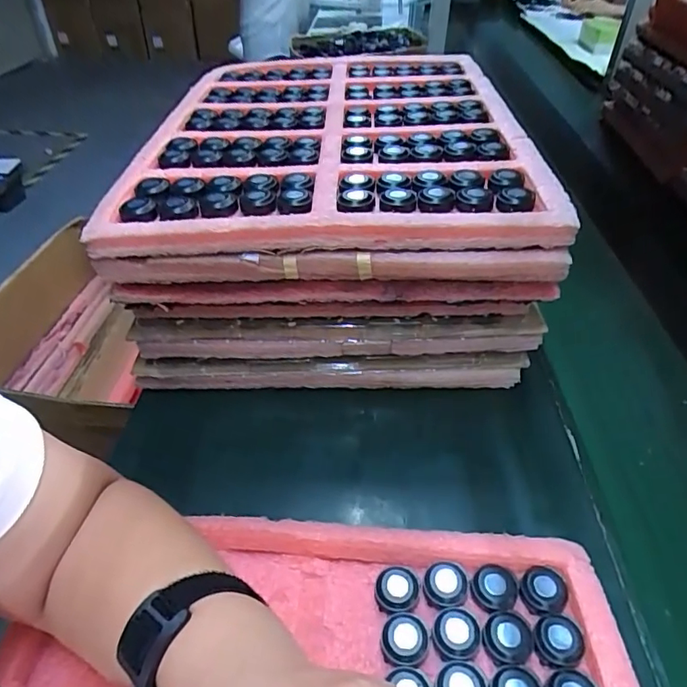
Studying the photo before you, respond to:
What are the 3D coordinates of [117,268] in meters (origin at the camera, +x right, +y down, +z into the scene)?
(-0.182, -0.060, 0.411)

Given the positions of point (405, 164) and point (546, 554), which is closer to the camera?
point (546, 554)

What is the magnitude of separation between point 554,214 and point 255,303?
250 millimetres

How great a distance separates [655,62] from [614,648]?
1214mm

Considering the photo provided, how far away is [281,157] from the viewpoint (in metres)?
0.496

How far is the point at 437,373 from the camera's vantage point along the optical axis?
0.488m

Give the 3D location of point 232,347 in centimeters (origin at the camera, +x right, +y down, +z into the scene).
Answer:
(-10.2, 0.3, 47.3)

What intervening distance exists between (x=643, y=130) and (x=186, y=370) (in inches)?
39.91

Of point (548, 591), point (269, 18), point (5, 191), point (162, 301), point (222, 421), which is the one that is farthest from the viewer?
point (5, 191)

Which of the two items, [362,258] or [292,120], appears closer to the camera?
[362,258]

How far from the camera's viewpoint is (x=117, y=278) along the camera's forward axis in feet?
1.373

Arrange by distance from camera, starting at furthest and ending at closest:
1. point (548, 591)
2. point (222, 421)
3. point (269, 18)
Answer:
1. point (269, 18)
2. point (222, 421)
3. point (548, 591)

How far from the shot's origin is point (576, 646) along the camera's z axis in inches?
12.06

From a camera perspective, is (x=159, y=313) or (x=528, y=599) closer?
(x=528, y=599)

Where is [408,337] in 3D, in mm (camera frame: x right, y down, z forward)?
(59, -6, 461)

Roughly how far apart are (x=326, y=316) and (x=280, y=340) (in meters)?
0.046

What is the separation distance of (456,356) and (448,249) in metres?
0.132

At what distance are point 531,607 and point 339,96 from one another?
1.934 feet

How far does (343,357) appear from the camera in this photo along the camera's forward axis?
1.576ft

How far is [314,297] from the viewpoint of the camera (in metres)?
0.430

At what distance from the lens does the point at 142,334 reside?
0.478m

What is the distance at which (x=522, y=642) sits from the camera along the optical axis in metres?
0.307

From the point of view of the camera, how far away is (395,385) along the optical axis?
0.499 metres
